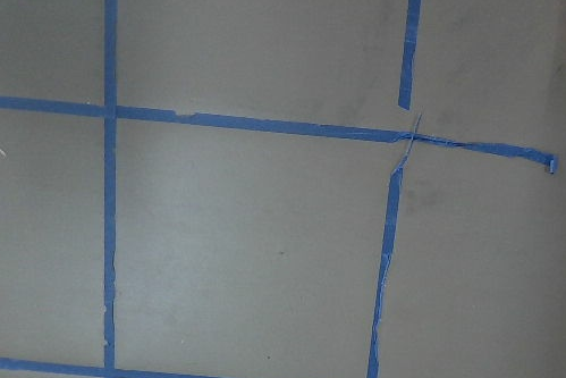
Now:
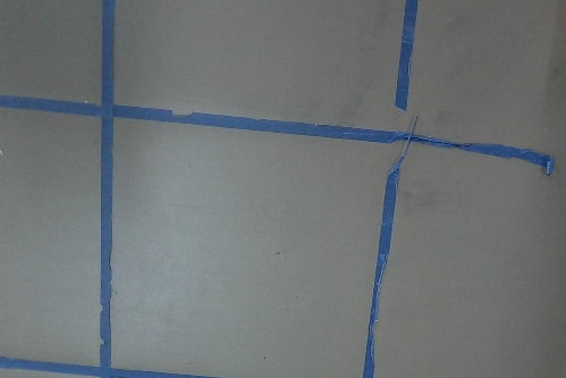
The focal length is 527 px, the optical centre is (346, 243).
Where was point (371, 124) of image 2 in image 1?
[374, 123]
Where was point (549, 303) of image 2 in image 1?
[553, 302]
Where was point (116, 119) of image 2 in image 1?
[119, 120]
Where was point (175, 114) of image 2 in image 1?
[178, 114]
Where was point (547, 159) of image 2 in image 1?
[550, 158]
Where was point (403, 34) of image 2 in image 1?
[406, 34]
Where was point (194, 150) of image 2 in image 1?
[197, 150]
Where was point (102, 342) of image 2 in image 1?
[106, 343]
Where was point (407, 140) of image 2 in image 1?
[410, 139]
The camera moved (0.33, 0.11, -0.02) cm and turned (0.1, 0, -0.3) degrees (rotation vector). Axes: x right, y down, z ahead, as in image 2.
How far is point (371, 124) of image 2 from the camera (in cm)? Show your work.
Match in image 1: (374, 123)
Lens distortion: small
With the camera's turn undone = (374, 123) rotated by (-0.1, 0, 0.3) degrees = (375, 124)
Shift in x = 375 - 371 = 4 px, too small to triangulate
Estimated depth ≈ 44.4 cm
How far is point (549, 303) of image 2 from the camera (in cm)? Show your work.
Match in image 1: (553, 302)
Lens distortion: small
With the camera's turn undone = (553, 302) rotated by (-0.1, 0, 0.3) degrees = (553, 304)
Shift in x = 553 - 549 = 4 px, too small to triangulate
Estimated depth ≈ 47.7 cm
